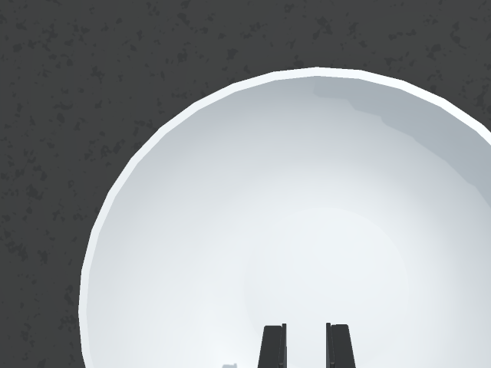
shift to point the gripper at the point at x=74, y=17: 0.106 meters left, 0.098 meters up.
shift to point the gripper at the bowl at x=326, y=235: 0.009 meters right, 0.004 meters up.
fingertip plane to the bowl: 0.088 meters.
